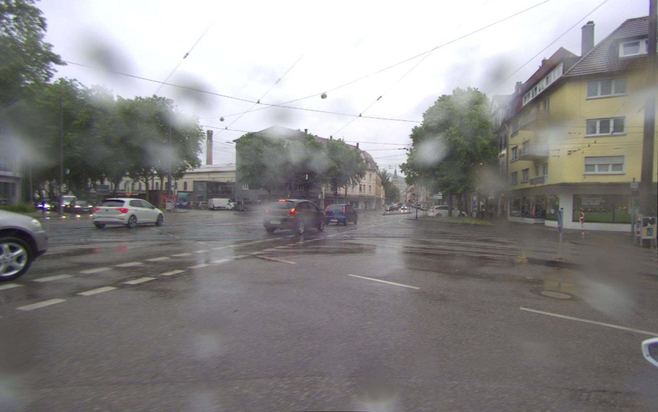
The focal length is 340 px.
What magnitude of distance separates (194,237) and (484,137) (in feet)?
104

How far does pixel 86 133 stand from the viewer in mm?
56586

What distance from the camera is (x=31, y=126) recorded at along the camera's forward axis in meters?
58.3

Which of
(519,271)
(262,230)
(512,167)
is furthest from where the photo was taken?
(512,167)

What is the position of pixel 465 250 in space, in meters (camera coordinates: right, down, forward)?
(4.39, 1.30, 11.05)

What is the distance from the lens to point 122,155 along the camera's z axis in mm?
60111

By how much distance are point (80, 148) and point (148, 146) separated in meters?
12.8

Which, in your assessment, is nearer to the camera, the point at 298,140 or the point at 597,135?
the point at 597,135

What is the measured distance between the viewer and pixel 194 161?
59689 mm

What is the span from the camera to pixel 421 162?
47.3 metres

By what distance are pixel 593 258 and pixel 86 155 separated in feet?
230

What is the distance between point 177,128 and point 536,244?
55542mm

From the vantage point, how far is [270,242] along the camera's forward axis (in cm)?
1466

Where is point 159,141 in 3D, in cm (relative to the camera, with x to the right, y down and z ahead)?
(-2842, -1063, 5564)

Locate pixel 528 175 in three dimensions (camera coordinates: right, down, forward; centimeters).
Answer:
(1935, -314, 3319)

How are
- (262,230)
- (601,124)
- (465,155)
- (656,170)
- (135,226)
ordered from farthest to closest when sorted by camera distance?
(465,155) > (601,124) > (656,170) > (135,226) > (262,230)

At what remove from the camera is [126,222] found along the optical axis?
16060mm

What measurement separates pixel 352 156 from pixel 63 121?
52208 mm

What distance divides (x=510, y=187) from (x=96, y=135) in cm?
6191

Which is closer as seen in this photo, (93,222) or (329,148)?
(93,222)

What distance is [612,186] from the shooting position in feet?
82.4

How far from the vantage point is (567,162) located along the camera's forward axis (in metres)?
26.4

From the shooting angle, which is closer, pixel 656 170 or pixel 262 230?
pixel 262 230
